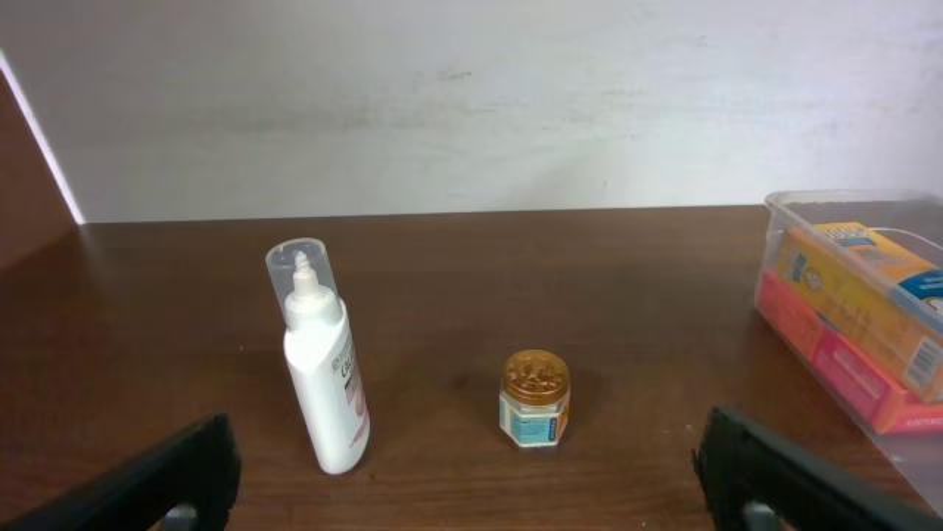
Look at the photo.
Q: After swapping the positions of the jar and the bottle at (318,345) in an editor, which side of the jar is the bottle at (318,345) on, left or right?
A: right
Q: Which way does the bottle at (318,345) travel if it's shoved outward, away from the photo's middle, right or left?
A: left
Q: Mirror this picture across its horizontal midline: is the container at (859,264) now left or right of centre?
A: right
